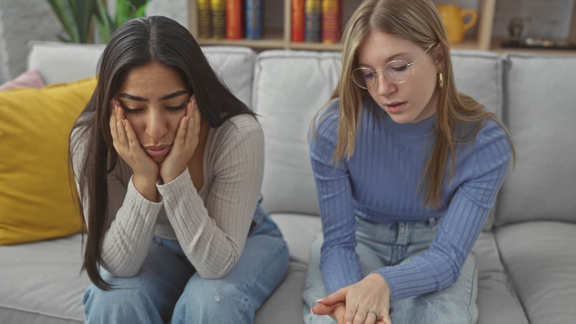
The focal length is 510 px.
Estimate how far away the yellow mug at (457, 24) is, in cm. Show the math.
Edge pixels: (439, 13), (477, 13)
True size ~ 16.7 cm
Size in pixels = 477 - 439 = 38 px
Distance = focal length * true size / size in pixels = 510 * 16.7 / 38 = 224.1 cm
